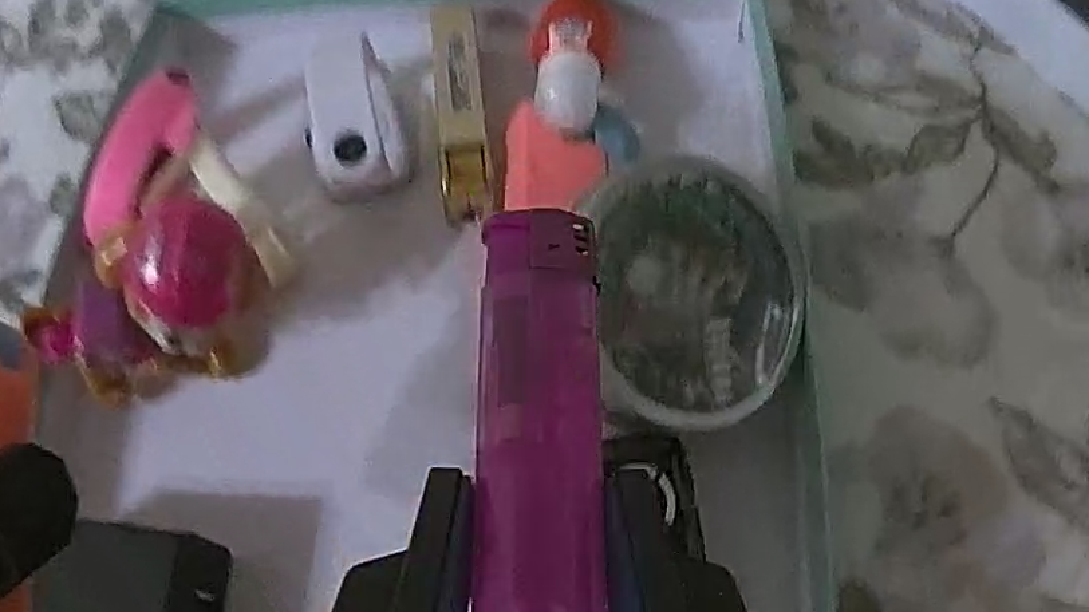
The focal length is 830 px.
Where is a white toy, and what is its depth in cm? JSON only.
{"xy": [352, 127], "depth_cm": 23.5}
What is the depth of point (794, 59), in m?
0.289
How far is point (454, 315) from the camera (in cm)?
25.0
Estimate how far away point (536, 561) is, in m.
0.114
